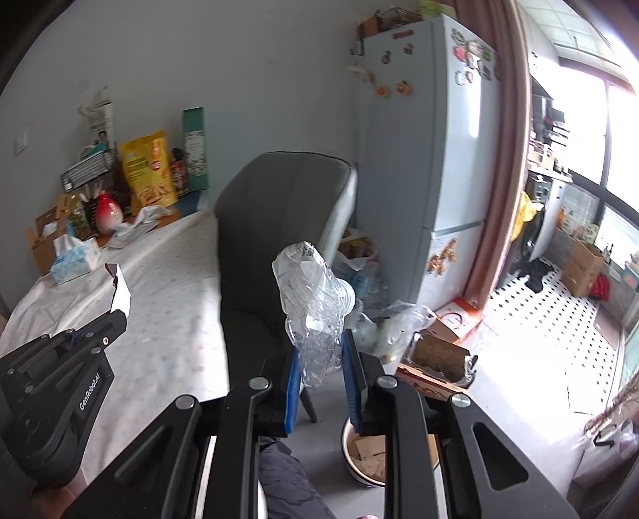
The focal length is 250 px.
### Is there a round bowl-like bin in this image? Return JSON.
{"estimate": true}

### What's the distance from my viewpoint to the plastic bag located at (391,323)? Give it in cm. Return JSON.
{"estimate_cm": 99}

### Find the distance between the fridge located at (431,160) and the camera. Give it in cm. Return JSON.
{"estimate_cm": 75}

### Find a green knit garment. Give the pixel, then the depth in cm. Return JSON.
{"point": null, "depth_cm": null}

